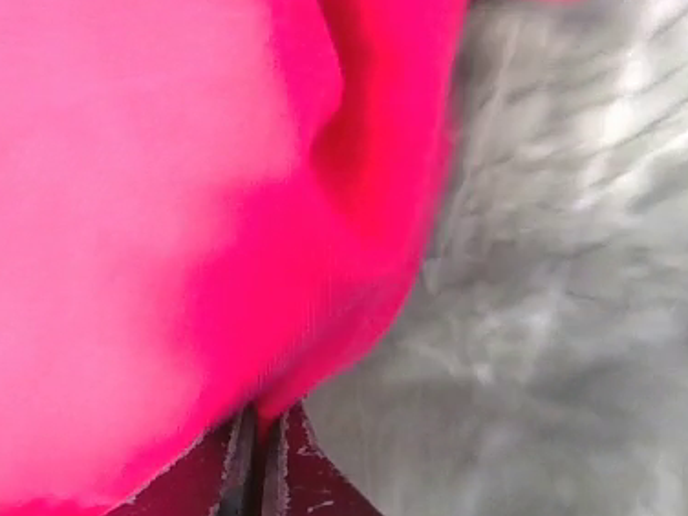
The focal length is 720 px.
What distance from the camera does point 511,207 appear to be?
0.18 m

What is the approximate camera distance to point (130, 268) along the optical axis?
0.559ft

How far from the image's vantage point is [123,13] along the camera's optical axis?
0.17 m

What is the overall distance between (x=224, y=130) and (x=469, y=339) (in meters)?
0.08

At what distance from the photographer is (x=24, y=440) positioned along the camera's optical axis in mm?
173

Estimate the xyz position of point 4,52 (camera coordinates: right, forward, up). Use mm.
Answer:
(-83, 173, 50)

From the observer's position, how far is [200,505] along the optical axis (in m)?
0.08

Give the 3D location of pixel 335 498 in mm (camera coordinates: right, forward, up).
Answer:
(-1, 87, -30)

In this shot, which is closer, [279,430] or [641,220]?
[279,430]

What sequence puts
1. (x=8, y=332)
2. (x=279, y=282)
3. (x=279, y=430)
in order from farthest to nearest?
(x=8, y=332)
(x=279, y=282)
(x=279, y=430)

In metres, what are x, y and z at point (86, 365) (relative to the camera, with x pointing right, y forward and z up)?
(-0.064, 0.172, -0.027)

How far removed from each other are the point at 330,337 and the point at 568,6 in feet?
0.31

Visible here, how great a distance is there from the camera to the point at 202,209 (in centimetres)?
16.6

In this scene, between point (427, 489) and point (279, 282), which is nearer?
point (279, 282)

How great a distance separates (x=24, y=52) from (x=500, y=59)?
0.11 meters

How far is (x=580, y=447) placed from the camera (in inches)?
7.08

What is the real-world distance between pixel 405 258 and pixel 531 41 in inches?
2.34

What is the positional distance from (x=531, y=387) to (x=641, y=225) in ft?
0.15

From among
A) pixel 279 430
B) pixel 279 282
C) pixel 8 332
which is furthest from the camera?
pixel 8 332

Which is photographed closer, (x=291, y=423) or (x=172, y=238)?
(x=291, y=423)

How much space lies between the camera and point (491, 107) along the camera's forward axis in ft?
0.58

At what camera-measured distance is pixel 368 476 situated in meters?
0.18

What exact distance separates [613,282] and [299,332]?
8.1 centimetres
